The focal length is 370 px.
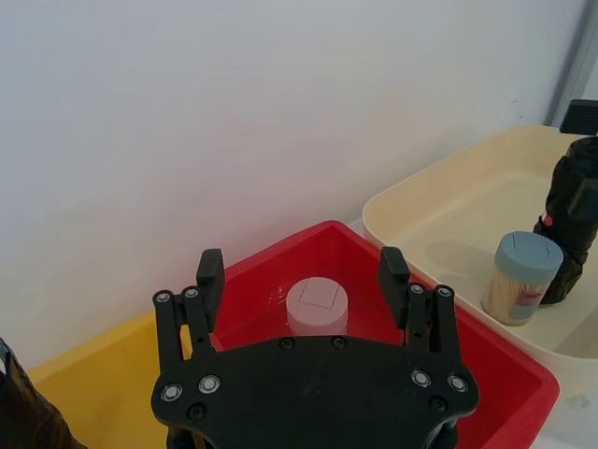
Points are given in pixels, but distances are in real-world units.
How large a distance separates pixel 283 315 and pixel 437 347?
0.26 meters

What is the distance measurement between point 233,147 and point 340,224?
0.440 ft

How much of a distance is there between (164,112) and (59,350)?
0.23 metres

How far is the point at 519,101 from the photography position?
0.63 m

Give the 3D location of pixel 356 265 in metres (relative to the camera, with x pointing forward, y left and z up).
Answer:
(0.370, -0.056, -0.046)

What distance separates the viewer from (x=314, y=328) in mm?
272

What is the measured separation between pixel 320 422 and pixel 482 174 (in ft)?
1.65

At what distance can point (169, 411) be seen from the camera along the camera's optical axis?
0.10 m

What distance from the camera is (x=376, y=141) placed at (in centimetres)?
45.9

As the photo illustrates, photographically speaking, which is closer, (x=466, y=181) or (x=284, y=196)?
(x=284, y=196)

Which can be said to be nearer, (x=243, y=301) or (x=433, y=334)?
(x=433, y=334)

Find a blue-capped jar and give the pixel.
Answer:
[523, 275]

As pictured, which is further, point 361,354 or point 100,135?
point 100,135

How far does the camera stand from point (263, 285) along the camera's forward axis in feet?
1.20

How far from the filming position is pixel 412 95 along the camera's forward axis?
0.46m

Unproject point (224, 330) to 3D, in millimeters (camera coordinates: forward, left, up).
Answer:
(361, 75, -110)

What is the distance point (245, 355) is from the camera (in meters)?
0.11

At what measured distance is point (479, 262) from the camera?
419mm
